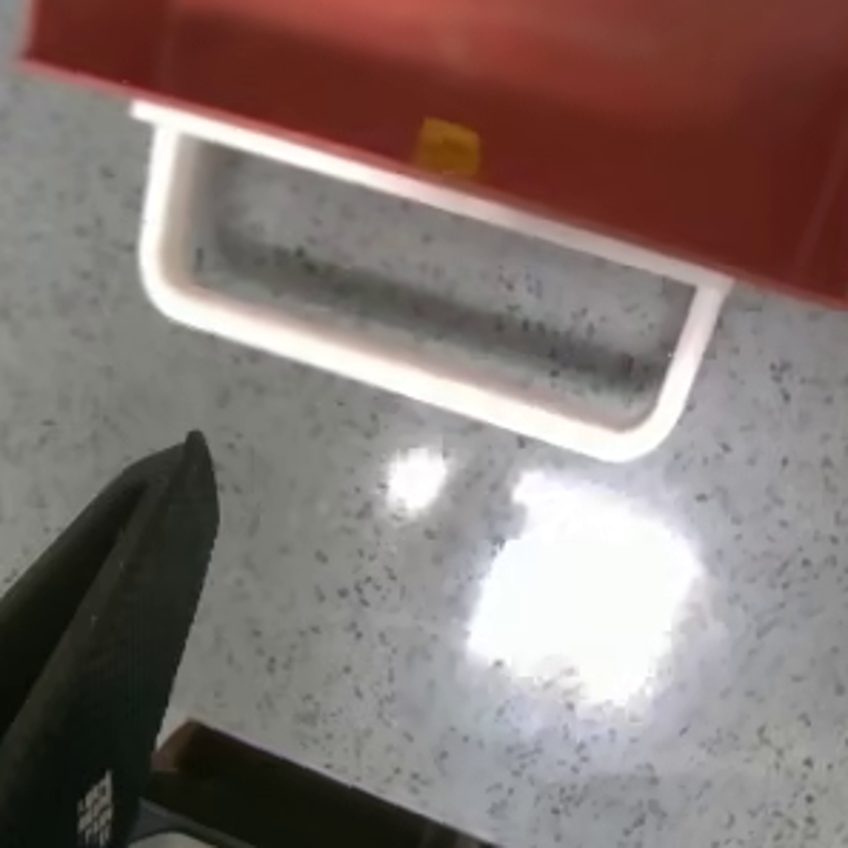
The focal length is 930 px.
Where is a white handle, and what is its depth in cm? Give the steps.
Pixel: (332, 349)
Opposite edges: (147, 202), (693, 377)
Size in pixels = √((693 - 147)² + (377 - 202)²) = 573 px
Physical size ≈ 14.7 cm
Depth = focal length · physical size / size in pixels = 930 · 14.7 / 573 = 23.9 cm
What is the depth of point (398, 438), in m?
0.287
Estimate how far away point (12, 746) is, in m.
0.075
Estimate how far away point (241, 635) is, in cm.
31.8
